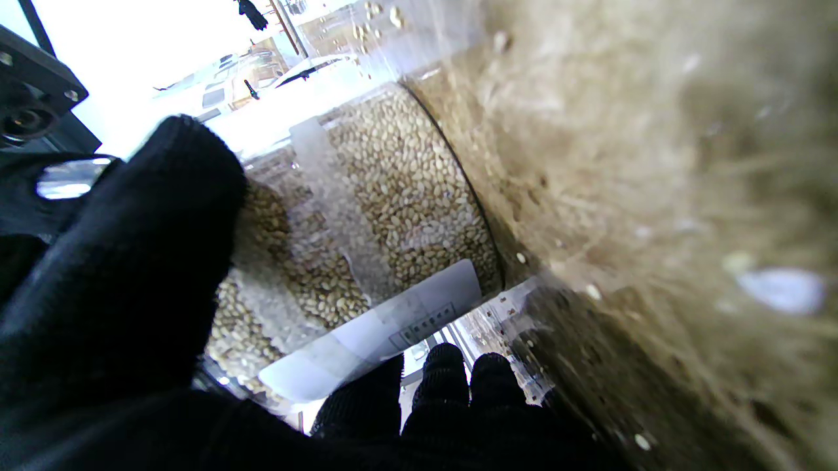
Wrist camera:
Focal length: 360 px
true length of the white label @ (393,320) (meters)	0.06
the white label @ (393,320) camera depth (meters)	0.09
